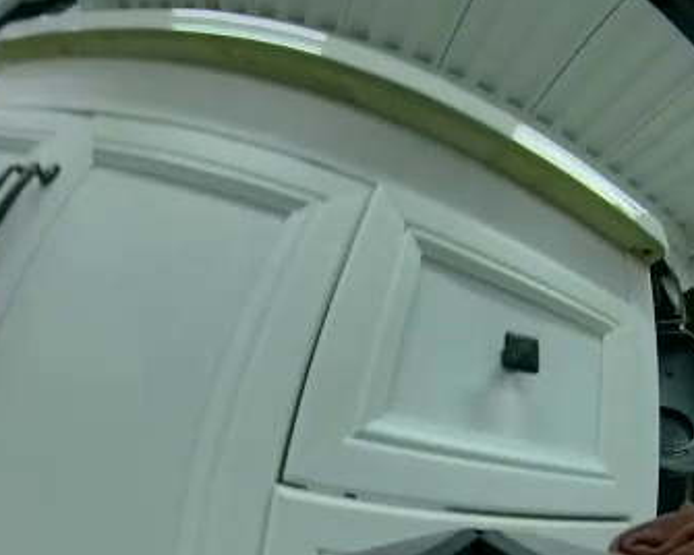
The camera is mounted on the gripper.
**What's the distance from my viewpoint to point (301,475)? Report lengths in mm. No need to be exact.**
162 millimeters

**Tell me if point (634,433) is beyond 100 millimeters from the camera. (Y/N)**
Y

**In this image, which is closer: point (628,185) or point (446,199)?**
point (446,199)

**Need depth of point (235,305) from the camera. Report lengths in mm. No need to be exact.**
217 millimeters

